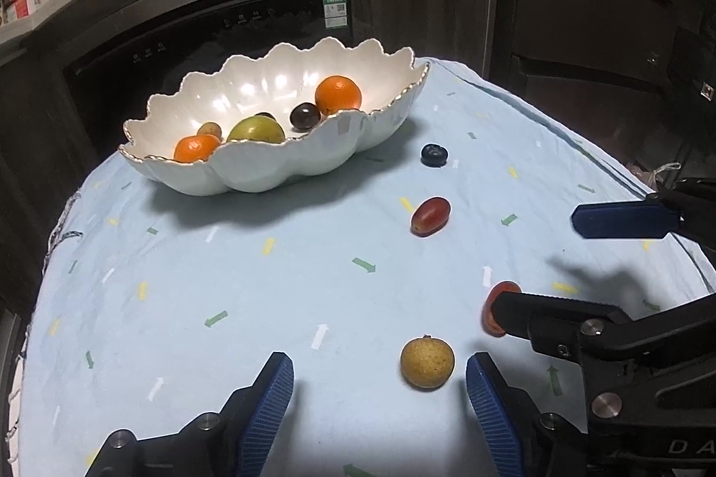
Before the grasp: does the small tan fruit at pixel (426,359) fit within a 1 cm grip aperture? (yes/no)
Answer: no
